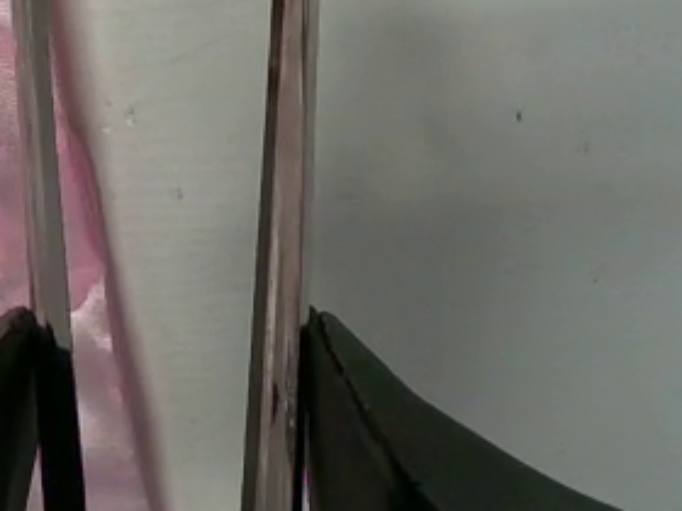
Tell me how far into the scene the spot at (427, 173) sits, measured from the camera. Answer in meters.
0.227 m

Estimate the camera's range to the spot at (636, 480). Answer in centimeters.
24.9 cm

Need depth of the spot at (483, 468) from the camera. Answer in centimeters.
8.8 cm

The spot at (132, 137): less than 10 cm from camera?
No

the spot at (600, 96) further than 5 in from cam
Yes

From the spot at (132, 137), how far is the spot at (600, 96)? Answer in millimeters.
108 mm

